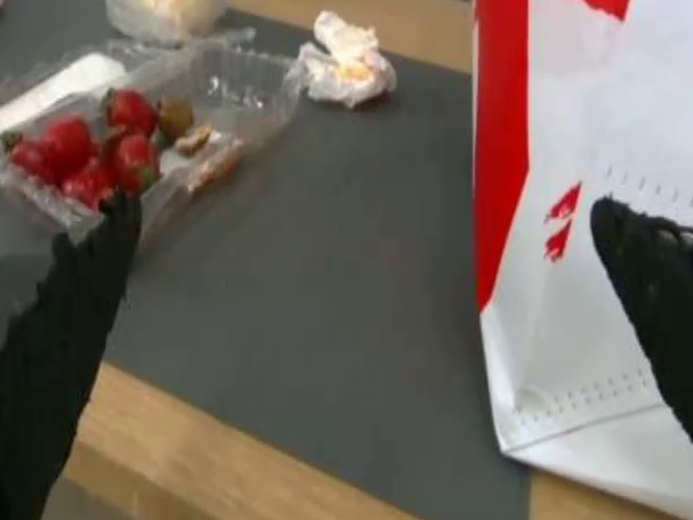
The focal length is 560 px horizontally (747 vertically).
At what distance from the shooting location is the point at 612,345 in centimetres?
20.3

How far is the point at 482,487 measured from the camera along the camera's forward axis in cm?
22.6

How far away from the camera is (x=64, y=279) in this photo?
88 mm

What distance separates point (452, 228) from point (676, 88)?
0.183 m

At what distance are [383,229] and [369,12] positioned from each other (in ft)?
1.233

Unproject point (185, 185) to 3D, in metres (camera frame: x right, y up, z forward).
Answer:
(-0.092, 0.032, 0.310)

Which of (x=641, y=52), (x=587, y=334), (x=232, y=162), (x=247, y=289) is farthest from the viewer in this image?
(x=232, y=162)

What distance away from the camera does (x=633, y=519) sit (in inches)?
8.89

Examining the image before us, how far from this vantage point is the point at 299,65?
39.7 centimetres

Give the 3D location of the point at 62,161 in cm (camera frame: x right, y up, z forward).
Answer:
(-14.6, 3.8, 27.6)

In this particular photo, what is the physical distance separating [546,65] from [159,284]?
0.194 metres

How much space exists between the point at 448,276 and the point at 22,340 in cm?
25.6

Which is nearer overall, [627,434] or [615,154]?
[615,154]

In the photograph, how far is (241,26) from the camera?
55.1cm

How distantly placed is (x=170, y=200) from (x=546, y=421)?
0.206m

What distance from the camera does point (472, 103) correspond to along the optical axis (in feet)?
1.599

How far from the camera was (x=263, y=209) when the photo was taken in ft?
1.088

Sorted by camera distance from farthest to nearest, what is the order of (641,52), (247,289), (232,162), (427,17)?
1. (427,17)
2. (232,162)
3. (247,289)
4. (641,52)

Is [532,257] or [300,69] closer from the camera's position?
[532,257]

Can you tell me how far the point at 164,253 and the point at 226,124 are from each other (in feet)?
0.395

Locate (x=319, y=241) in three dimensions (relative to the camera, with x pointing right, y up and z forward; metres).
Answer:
(-0.016, 0.008, 0.318)

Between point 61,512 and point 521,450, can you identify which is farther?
point 61,512

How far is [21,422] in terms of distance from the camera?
7.7 centimetres
